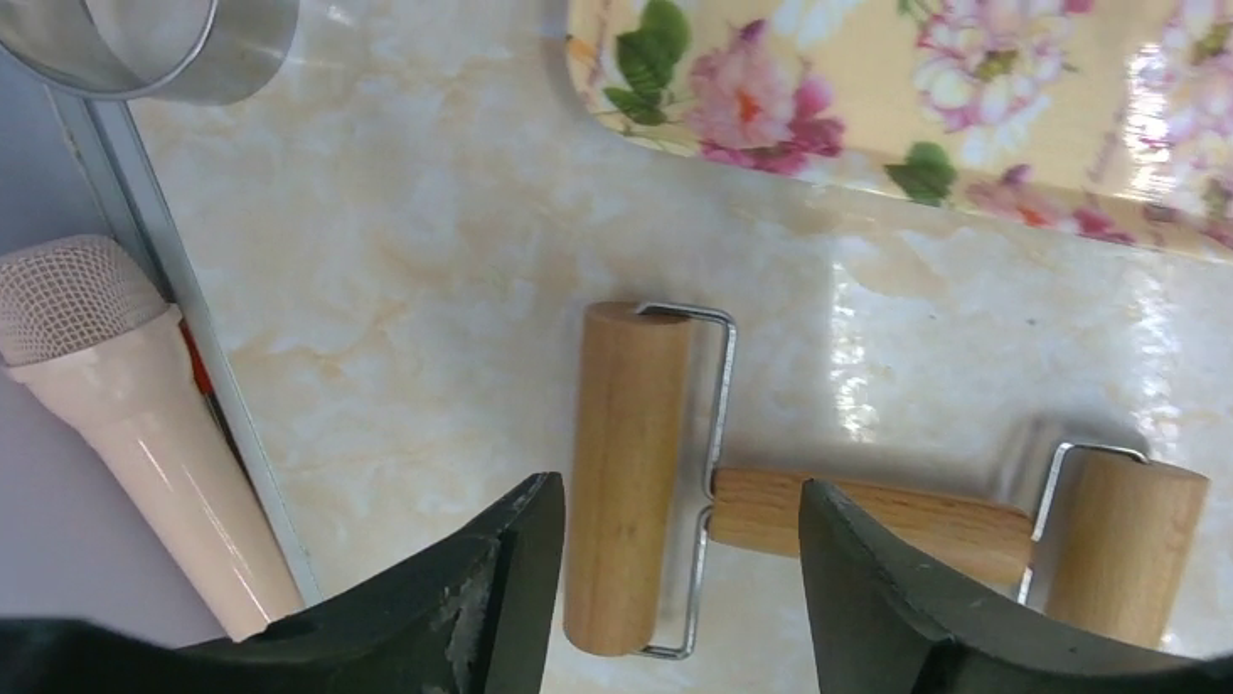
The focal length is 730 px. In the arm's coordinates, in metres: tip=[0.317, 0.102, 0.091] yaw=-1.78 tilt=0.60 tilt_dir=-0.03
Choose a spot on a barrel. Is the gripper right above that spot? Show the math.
Barrel: at (627, 472)
Spot straight below the gripper: (707, 398)
Gap right in the image ≈ -0.019 m
Gap up in the image ≈ -0.014 m
Image right, in the arm's axes = (cos(yaw), sin(yaw)) = (cos(-1.78), sin(-1.78)) = (-0.208, -0.978)
Image up, in the arm's axes = (-sin(yaw), cos(yaw)) = (0.978, -0.208)
Move = gap right × image right + gap up × image up = -0.019 × (-0.208, -0.978) + (-0.014) × (0.978, -0.208) = (-0.010, 0.021) m
Goal = tip + move = (0.317, 0.102) + (-0.010, 0.021) = (0.307, 0.123) m
Length of the move = √((-0.010)² + 0.021²) = 0.023 m
Lined up (within 0.02 m)? 0.023 ≥ 0.02, so no
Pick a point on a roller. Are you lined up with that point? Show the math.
Roller: at (935, 521)
Spot straight below the gripper: (707, 398)
Gap right in the image ≈ 0.067 m
Gap up in the image ≈ -0.029 m
Image right, in the arm's axes = (cos(yaw), sin(yaw)) = (cos(-1.78), sin(-1.78)) = (-0.208, -0.978)
Image up, in the arm's axes = (-sin(yaw), cos(yaw)) = (0.978, -0.208)
Move = gap right × image right + gap up × image up = 0.067 × (-0.208, -0.978) + (-0.029) × (0.978, -0.208) = (-0.042, -0.059) m
Goal = tip + move = (0.317, 0.102) + (-0.042, -0.059) = (0.275, 0.043) m
Length of the move = √((-0.042)² + (-0.059)²) = 0.072 m
Lined up (within 0.02 m)? 0.072 ≥ 0.02, so no
